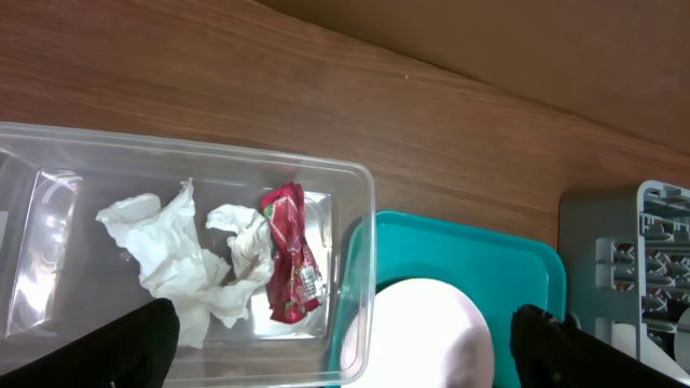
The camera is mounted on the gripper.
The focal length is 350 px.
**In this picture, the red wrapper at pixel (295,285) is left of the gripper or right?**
left

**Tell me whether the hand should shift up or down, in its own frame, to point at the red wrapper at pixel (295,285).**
down

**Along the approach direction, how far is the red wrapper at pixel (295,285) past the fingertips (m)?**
0.199m

